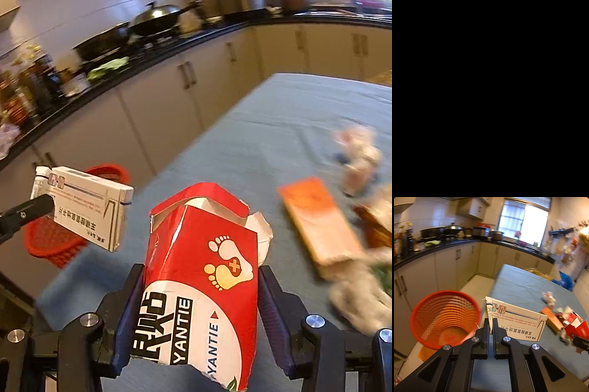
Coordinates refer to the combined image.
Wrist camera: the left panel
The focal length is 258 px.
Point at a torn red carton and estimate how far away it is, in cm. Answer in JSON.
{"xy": [204, 283], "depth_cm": 9.7}
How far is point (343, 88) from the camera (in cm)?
45.4
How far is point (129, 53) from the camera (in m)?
1.090
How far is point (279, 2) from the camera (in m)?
1.448
